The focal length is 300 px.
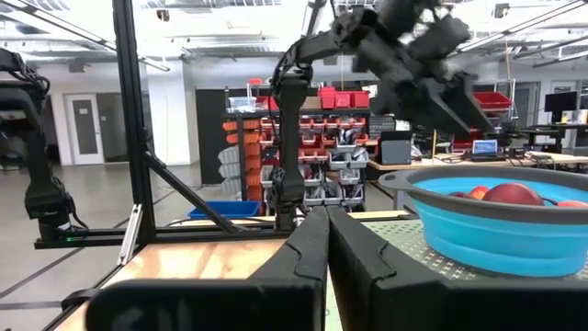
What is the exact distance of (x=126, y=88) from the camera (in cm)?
69.7

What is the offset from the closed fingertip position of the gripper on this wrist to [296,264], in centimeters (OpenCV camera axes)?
(-1.0, 0.2, -4.6)

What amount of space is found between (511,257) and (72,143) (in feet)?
21.092

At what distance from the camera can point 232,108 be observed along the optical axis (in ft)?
9.544

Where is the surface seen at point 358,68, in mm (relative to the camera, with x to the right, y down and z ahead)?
(99, -153, 459)

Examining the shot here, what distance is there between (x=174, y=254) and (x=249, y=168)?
7.077ft

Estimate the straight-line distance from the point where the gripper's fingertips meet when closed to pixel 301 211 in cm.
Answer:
78.4

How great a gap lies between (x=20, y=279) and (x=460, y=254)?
317.7cm

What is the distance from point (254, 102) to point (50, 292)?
223.4cm

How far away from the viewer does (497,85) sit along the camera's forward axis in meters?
5.038

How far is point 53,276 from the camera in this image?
2330mm

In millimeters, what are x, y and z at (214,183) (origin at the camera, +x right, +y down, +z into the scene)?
(-1274, 255, 4699)

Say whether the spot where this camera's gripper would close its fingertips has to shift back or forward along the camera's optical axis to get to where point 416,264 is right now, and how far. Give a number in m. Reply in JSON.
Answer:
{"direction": "back", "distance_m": 0.046}

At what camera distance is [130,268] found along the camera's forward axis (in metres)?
0.637

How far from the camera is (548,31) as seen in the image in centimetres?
486.7

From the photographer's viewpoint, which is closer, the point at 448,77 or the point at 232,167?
the point at 448,77

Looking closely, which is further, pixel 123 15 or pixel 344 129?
pixel 344 129

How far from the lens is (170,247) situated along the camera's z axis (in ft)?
2.427

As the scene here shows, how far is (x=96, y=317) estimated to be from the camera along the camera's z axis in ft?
0.117

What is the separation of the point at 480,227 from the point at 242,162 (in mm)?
2649

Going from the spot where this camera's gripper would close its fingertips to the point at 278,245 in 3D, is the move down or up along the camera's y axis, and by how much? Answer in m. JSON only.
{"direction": "down", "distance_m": 0.174}

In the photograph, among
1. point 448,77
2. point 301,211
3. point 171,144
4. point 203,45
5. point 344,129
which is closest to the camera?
point 448,77

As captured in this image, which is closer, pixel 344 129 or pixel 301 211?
pixel 301 211

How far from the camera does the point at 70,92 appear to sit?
5073mm

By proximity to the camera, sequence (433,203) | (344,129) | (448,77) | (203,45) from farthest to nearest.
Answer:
(203,45) → (344,129) → (448,77) → (433,203)

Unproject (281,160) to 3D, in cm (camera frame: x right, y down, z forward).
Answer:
(-3.3, -1.7, 74.0)

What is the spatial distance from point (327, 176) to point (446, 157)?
3.653ft
